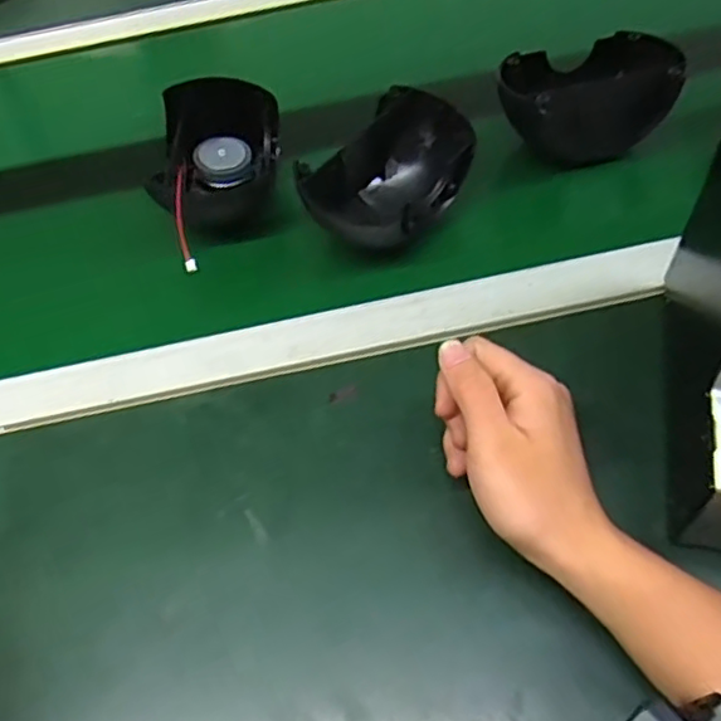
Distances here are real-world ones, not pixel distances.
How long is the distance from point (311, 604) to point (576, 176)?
0.403 metres

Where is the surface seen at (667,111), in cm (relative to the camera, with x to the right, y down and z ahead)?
(23.2, -18.8, 54.7)

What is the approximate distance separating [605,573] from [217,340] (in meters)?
0.293

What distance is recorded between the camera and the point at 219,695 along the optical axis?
15.07 inches

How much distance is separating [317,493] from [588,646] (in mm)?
170

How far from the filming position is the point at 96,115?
3.567ft

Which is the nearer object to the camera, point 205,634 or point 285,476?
point 205,634

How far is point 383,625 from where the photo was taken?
1.291ft

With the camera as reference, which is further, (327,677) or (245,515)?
(245,515)

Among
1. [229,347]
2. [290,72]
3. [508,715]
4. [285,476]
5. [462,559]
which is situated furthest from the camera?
[290,72]

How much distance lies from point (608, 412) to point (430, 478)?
0.405 feet

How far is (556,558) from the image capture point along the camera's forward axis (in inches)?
13.93

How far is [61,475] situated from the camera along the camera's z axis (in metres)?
0.454

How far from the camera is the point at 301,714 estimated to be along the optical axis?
37.4 cm

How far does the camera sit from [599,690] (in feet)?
1.197

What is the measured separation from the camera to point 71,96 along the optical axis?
42.02 inches

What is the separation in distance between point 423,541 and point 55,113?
950 millimetres

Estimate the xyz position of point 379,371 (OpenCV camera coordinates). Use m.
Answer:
(0.012, 0.007, 0.473)

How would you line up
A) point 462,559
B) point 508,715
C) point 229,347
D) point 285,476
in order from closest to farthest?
point 508,715 < point 462,559 < point 285,476 < point 229,347

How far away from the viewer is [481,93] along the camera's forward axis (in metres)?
0.564

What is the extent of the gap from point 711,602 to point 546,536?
0.080 meters

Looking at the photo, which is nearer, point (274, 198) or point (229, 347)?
point (229, 347)

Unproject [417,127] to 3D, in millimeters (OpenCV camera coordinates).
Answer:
(43, -177, 550)
